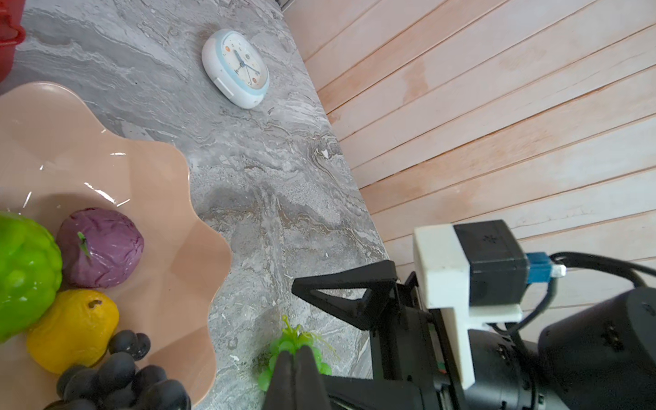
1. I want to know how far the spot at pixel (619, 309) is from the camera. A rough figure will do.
18 cm
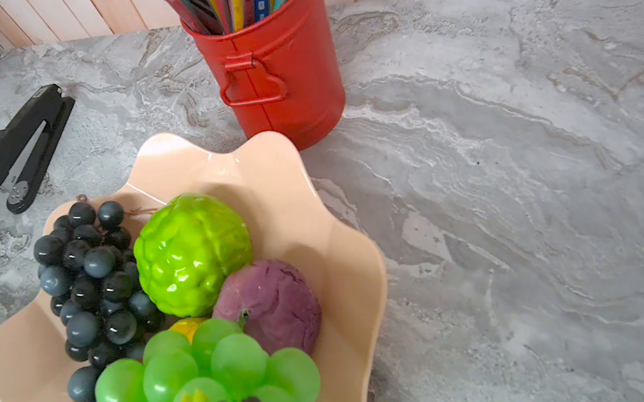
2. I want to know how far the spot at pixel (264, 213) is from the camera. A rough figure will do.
26 cm
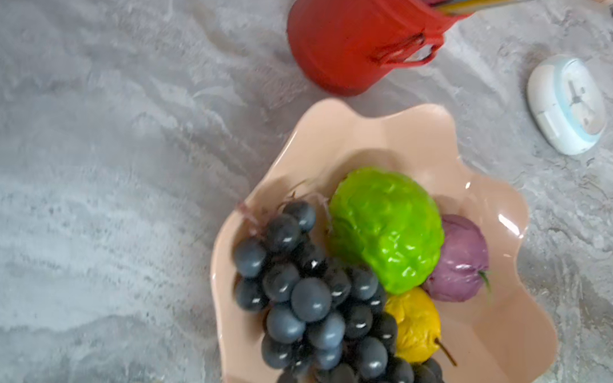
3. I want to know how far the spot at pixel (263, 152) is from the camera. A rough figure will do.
28 cm
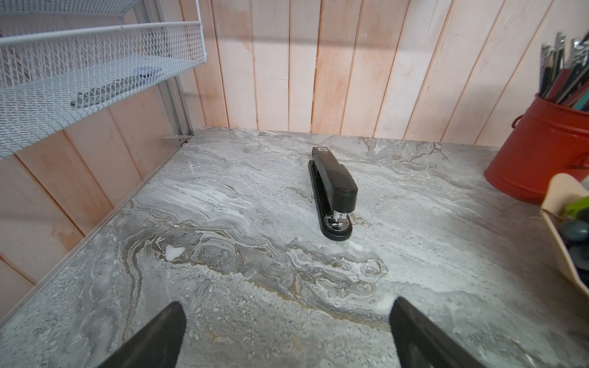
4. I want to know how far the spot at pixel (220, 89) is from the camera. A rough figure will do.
44 cm
